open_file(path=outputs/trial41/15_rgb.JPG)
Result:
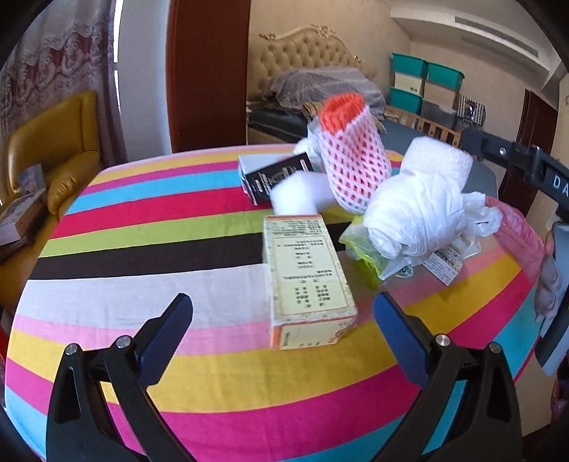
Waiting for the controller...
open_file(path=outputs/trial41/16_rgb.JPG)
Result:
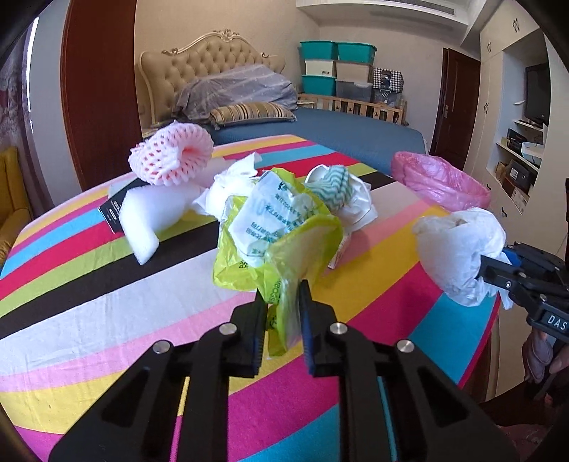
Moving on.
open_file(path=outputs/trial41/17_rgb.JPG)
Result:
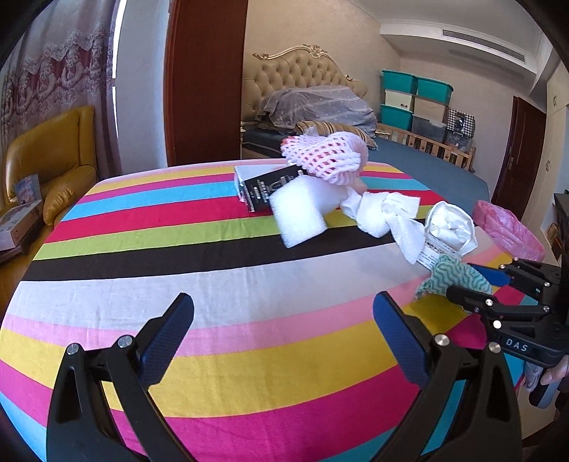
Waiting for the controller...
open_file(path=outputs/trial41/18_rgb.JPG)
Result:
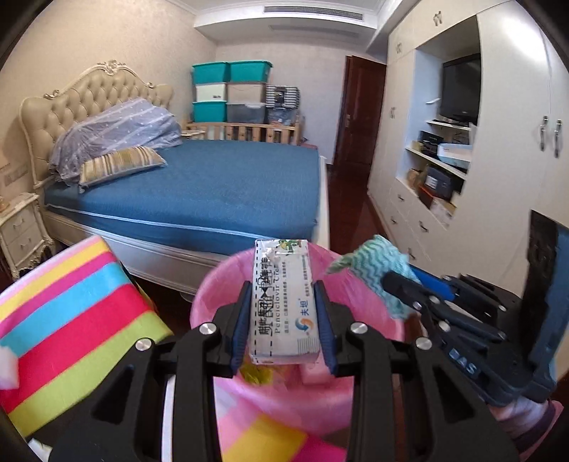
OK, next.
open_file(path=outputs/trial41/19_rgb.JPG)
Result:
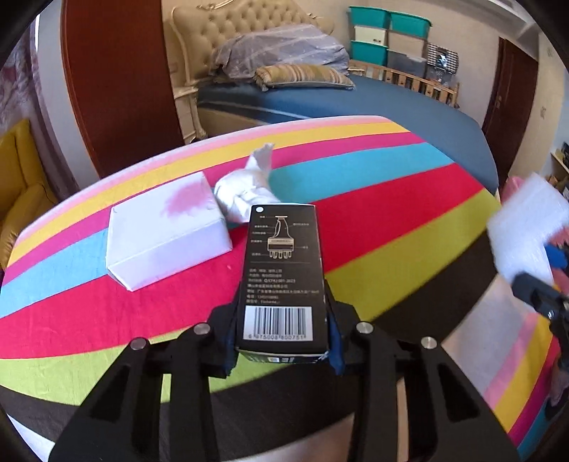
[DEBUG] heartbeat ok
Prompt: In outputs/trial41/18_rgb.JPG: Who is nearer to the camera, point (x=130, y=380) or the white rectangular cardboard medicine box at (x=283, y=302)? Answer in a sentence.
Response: Between point (x=130, y=380) and the white rectangular cardboard medicine box at (x=283, y=302), the one more in the foreground is point (x=130, y=380).

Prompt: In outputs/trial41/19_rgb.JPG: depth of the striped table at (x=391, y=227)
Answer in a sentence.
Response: The depth of the striped table at (x=391, y=227) is 0.175 metres.

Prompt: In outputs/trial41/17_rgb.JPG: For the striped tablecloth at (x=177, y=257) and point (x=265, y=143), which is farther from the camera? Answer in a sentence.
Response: Between the striped tablecloth at (x=177, y=257) and point (x=265, y=143), the more distant from the lens is point (x=265, y=143).

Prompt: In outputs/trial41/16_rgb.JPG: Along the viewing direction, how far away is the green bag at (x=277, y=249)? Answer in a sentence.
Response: The camera sees the green bag at (x=277, y=249) at a depth of 0.106 metres.

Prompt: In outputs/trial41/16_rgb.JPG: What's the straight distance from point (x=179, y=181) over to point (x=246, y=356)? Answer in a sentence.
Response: The distance of point (x=179, y=181) from point (x=246, y=356) is about 0.181 metres.

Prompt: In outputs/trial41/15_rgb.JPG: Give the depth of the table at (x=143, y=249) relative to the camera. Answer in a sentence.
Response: In camera coordinates, the table at (x=143, y=249) has a depth of 0.213 metres.

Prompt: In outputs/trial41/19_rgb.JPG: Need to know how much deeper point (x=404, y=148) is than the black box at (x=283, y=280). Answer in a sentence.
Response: With the black box at (x=283, y=280) set to zero depth, point (x=404, y=148) sits at 0.183 metres.

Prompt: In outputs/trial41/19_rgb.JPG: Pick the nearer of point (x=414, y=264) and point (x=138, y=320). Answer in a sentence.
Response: Point (x=414, y=264) and point (x=138, y=320) differ in depth, and the closer of them is point (x=138, y=320).

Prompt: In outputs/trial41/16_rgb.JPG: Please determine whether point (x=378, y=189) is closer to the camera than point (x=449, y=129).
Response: yes

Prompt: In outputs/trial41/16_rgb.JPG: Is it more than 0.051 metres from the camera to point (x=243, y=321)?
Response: yes

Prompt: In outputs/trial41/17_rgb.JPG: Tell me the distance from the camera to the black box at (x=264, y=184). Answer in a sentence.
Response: As far as I can tell, the black box at (x=264, y=184) is 0.257 metres from the camera.

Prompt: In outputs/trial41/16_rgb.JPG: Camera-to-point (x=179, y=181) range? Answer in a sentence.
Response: From the lens, point (x=179, y=181) is about 0.194 metres away.

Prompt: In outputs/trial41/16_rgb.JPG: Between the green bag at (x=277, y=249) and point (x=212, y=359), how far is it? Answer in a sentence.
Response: The green bag at (x=277, y=249) lies at a distance from point (x=212, y=359) of about 0.060 metres.

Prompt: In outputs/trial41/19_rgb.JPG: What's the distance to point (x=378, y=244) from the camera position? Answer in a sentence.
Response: From where the picture was taken, point (x=378, y=244) is about 0.163 metres away.

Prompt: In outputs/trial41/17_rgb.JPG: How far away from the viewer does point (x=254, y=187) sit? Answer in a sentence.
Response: The range from the camera to point (x=254, y=187) is 0.255 metres.

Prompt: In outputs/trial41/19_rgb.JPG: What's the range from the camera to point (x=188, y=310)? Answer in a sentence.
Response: As far as I can tell, point (x=188, y=310) is 0.129 metres from the camera.

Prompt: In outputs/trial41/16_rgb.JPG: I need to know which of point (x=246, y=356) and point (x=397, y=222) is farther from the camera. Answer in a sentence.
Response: For point (x=246, y=356) versus point (x=397, y=222), the deeper object is point (x=397, y=222).

